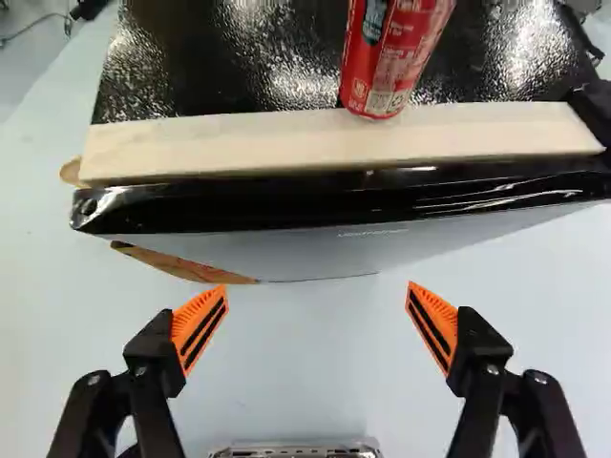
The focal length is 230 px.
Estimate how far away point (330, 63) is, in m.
0.201
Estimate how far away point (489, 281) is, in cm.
95.0
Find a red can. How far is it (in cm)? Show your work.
Position in the image: (393, 56)
Opposite edges: (343, 51), (427, 61)
Size in pixels = sqrt((427 - 343)^2 + (61 - 51)^2) = 85 px
Real size ≈ 5.4 cm
Distance = focal length * real size / size in pixels = 230 * 5.4 / 85 = 14.6 cm
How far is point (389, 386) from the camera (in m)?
0.852
